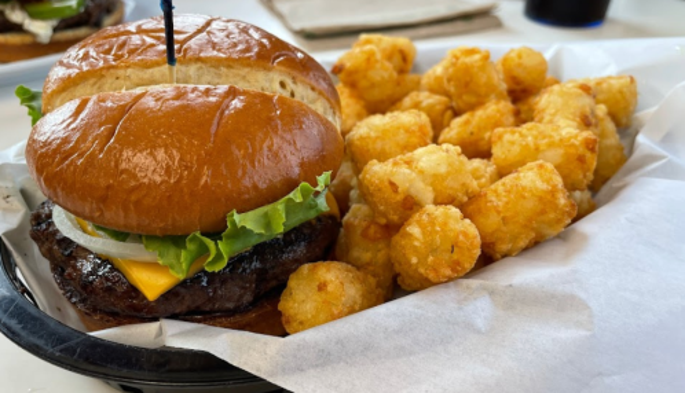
Prompt: I want to know how far the melted cheese slice seen at (158, 272) is from the camera.
A. 112 mm
B. 219 mm
C. 157 mm
D. 307 mm
Response: D

Prompt: I want to know how far the sesame-free glossy bun seen at (178, 154) is from the camera.
A. 182 mm
B. 294 mm
Response: B

Prompt: I want to know how far the lettuce seen at (241, 230) is from the camera.
A. 302 mm
B. 561 mm
Response: A

Prompt: I want to know how far the bottom bun seen at (229, 320) is from the camera.
A. 321 mm
B. 193 mm
C. 534 mm
Response: A

Prompt: I want to know how far the grilled burger patty seen at (187, 294) is from the camera.
A. 1478 mm
B. 311 mm
C. 679 mm
D. 143 mm
Response: B

Prompt: How long does the sesame-free glossy bun seen at (178, 154) measure from end to end?
A. 56 mm
B. 102 mm
C. 17 mm
D. 31 mm
Response: B

